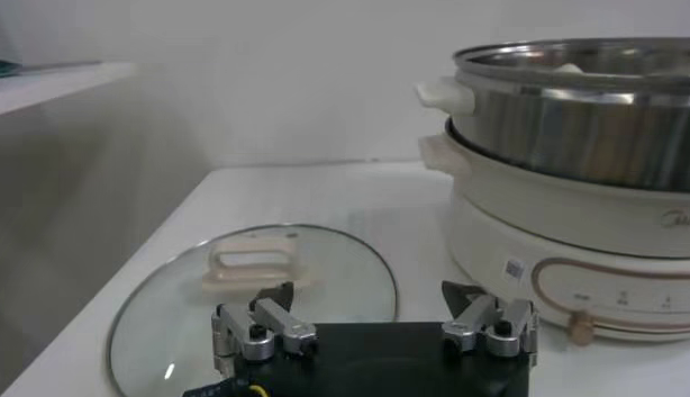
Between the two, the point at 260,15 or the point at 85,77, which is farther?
the point at 260,15

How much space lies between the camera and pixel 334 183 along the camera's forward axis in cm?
64.0

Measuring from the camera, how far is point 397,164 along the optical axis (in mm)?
696

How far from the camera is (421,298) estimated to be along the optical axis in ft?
1.236

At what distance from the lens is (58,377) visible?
31.6 cm

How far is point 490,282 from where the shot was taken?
1.156ft

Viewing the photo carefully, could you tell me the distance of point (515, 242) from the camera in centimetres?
31.5

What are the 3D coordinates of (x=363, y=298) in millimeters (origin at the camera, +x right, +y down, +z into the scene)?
(19, 103, 378)

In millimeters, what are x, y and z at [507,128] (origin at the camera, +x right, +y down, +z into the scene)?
(126, -54, 285)

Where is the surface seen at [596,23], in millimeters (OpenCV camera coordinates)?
(414, -288, 598)

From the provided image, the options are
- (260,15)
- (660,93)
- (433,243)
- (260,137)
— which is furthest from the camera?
(260,137)

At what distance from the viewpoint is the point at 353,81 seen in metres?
0.656

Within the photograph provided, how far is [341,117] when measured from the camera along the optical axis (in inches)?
26.95

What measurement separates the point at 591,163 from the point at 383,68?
45.4 cm

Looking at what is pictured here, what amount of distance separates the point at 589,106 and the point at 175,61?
25.41 inches

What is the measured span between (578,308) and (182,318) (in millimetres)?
360

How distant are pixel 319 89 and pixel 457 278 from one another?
1.381 ft

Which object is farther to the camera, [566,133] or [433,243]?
[433,243]

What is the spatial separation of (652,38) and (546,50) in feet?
0.376

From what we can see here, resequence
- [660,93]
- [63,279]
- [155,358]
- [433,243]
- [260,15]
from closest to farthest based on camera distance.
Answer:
[660,93] < [155,358] < [433,243] < [260,15] < [63,279]

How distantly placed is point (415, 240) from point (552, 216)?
0.206m

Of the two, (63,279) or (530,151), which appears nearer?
(530,151)

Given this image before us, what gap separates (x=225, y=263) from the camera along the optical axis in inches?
14.57
